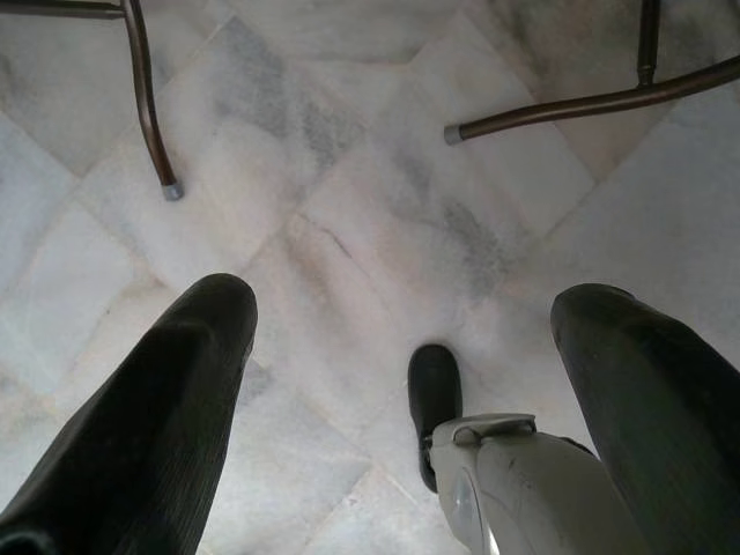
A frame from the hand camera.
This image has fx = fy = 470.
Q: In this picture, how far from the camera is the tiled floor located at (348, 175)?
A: Around 65.2 centimeters.
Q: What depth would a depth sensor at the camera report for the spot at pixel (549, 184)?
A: 64.0 centimeters, roughly.
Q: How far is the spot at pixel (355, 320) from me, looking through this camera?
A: 64.1 centimeters, roughly.
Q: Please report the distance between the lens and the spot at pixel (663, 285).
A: 62.8 centimeters or so.
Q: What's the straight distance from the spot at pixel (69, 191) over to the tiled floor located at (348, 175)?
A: That's roughly 39.9 centimeters.
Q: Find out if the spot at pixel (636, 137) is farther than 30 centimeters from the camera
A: yes
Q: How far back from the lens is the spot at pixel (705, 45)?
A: Close to 63.0 centimeters.
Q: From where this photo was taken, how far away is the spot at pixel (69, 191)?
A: Close to 66.9 centimeters.
